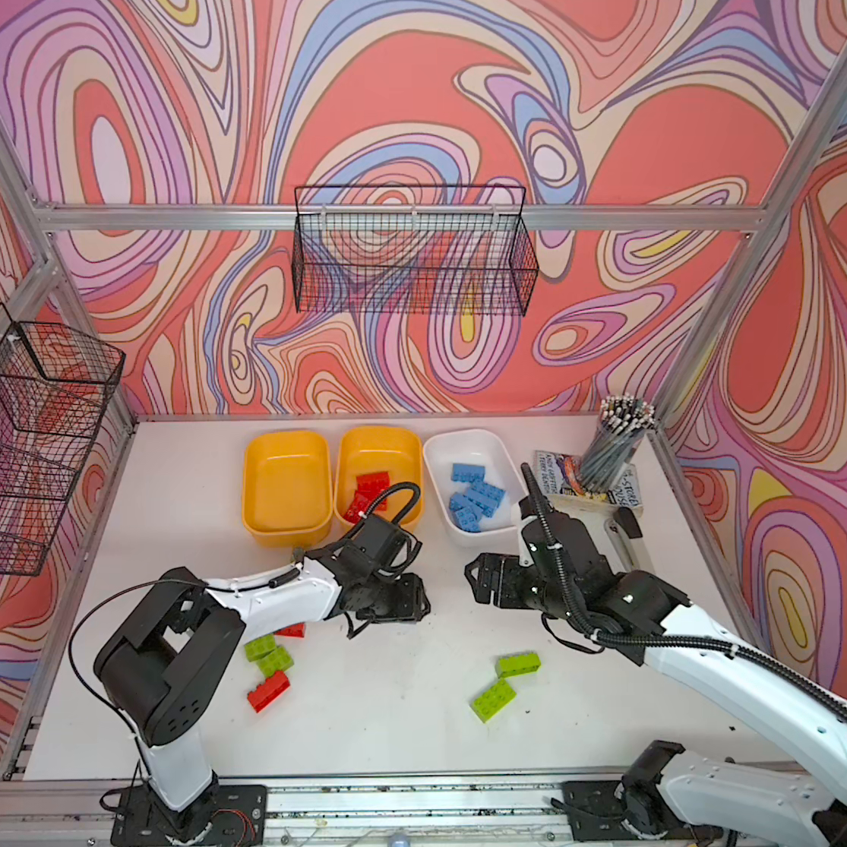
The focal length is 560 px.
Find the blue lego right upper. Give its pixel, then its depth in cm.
(459, 469), 111.2 cm
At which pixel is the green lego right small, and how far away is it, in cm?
(526, 662), 86.5 cm
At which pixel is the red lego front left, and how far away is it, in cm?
(266, 693), 82.6 cm
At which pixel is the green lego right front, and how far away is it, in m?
(488, 706), 0.833 m
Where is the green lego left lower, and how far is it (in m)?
(279, 660), 0.870 m
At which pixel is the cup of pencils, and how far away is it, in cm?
(626, 418), 96.6 cm
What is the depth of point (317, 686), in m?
0.869
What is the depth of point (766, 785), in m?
0.537
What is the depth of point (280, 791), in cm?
77.4
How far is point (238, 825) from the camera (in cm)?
72.9
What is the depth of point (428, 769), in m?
0.796
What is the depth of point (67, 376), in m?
1.026
